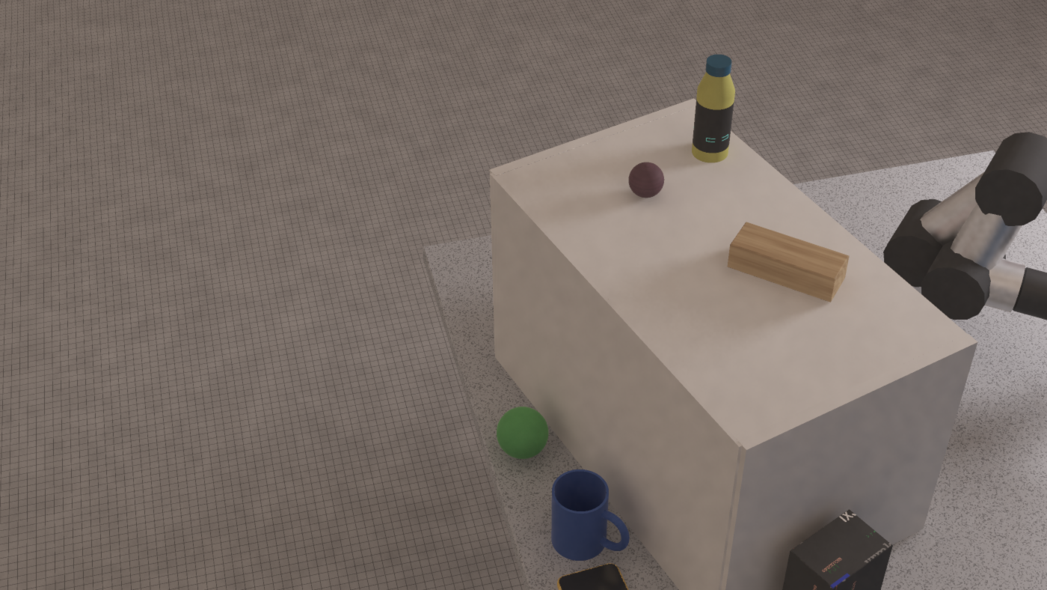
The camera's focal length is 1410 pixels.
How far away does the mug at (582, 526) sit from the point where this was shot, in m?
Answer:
1.65 metres
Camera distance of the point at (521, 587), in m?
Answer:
2.60 metres
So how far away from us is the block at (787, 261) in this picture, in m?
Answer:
1.56 metres
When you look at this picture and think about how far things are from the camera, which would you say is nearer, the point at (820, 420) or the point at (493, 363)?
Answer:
the point at (820, 420)
